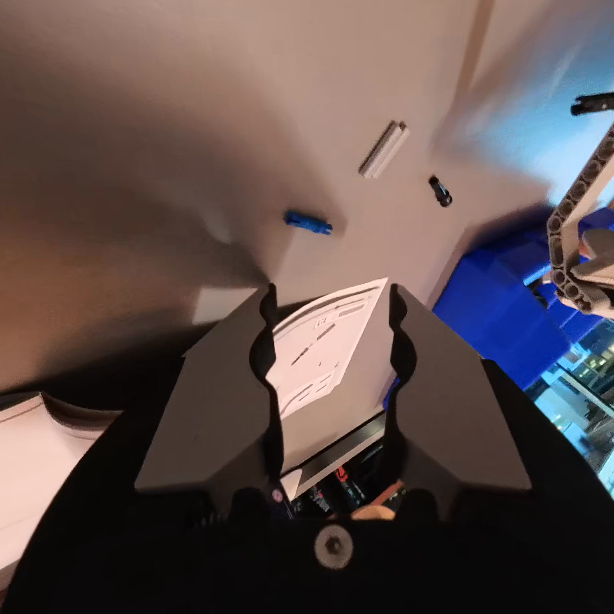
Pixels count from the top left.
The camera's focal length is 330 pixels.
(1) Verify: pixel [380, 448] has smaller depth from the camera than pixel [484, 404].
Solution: No
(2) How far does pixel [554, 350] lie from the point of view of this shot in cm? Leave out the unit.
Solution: 21.2
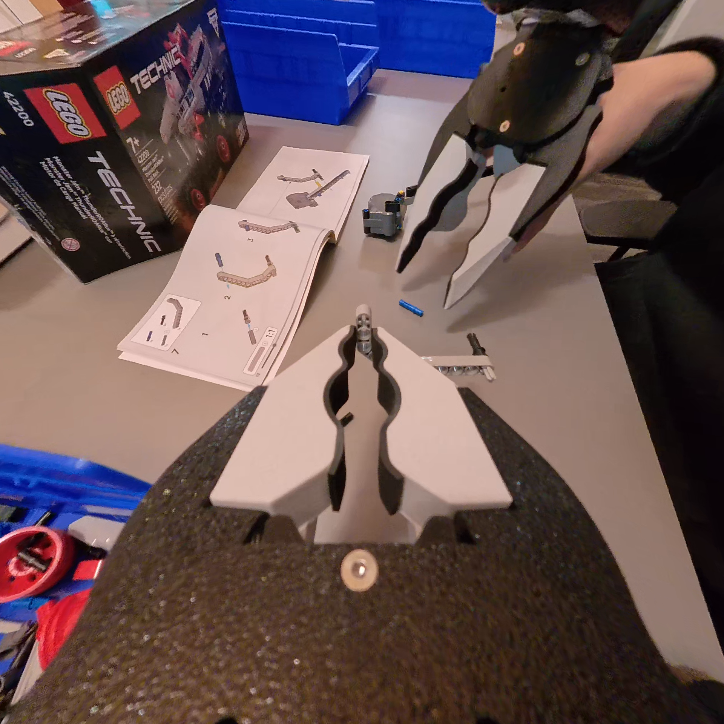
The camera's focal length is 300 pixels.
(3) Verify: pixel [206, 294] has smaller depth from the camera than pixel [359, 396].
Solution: No
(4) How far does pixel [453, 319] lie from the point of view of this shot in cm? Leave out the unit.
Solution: 27.3
